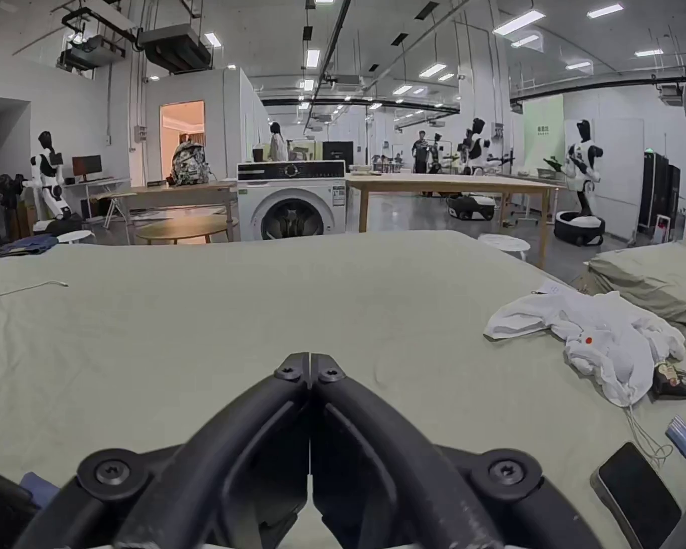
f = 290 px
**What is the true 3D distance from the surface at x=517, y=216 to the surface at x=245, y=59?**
Somewhere around 8.53 meters.

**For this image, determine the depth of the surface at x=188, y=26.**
Depth: 3.19 meters.

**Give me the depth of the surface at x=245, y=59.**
Somewhere near 6.67 meters.

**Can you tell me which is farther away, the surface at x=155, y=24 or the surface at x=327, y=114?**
The surface at x=327, y=114, by depth.

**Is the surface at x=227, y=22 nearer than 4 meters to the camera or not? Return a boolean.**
False

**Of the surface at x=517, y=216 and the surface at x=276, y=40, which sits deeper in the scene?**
Looks like the surface at x=276, y=40.

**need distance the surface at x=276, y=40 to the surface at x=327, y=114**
They're about 2.98 meters apart.

